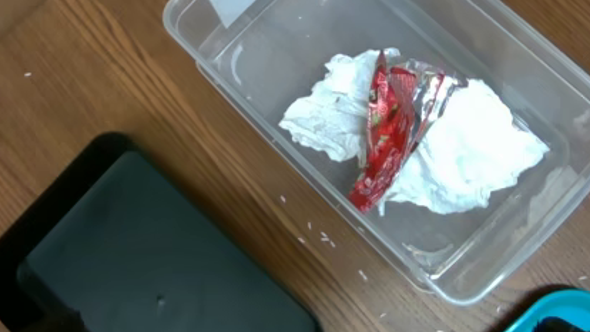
In terms of depth, which comes first from the camera: the point at (402, 146) or the wooden bench @ (26, 86)?
the point at (402, 146)
What is the distance between the camera and the point at (185, 116)?
455 millimeters
does the point at (582, 137) sit further than 170 millimeters away from the lens
Answer yes or no.
yes
How far away from the viewer does the point at (127, 89) sit?
467 millimeters
nearer the camera? the point at (128, 150) or the point at (458, 191)
the point at (458, 191)
Distance from camera to the point at (389, 222): does it exceed 200 millimeters? Answer yes or no.
yes
